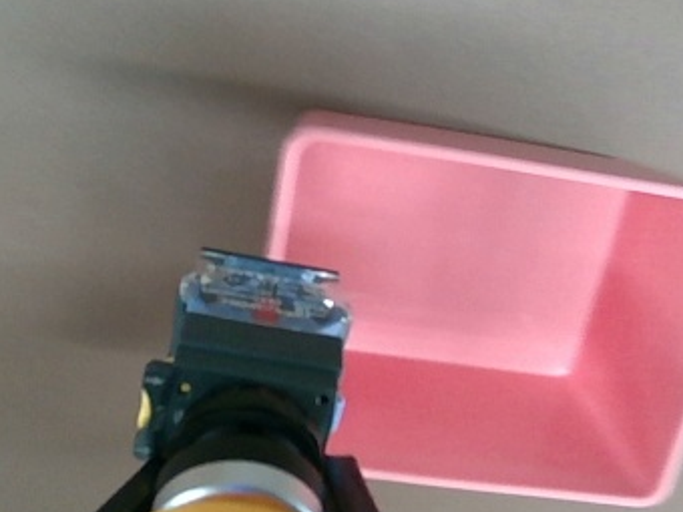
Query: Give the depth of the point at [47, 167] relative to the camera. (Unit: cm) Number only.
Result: 27.5
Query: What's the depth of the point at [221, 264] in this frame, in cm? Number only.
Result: 17.8
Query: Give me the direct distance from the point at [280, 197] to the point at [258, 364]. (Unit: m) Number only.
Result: 0.070
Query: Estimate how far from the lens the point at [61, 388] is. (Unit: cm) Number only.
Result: 30.8
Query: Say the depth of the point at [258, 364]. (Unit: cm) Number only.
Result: 15.6
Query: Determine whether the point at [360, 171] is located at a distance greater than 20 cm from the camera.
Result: Yes.
